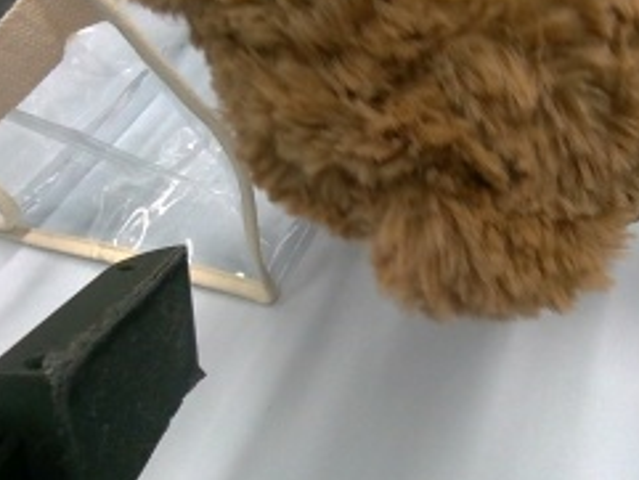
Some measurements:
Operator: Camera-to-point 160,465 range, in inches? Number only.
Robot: 10.3
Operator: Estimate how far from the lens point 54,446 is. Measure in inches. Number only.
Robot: 2.6
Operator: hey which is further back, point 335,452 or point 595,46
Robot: point 335,452
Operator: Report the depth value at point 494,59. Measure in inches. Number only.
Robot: 4.0
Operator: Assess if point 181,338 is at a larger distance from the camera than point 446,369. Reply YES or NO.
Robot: NO
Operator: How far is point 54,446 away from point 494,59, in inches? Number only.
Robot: 3.5
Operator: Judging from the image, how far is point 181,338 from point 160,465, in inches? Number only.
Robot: 7.6
